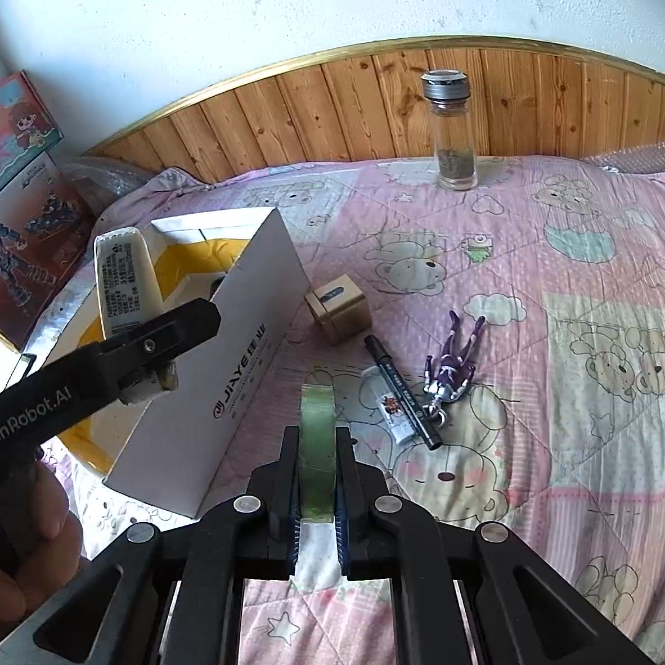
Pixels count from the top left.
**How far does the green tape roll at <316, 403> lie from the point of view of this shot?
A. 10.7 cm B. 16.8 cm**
A. 10.7 cm

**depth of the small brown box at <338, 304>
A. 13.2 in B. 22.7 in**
A. 13.2 in

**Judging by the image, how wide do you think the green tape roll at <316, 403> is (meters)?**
0.011 m

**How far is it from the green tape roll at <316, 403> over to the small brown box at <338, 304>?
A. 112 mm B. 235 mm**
B. 235 mm

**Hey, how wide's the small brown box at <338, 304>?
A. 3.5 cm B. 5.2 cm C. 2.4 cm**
B. 5.2 cm

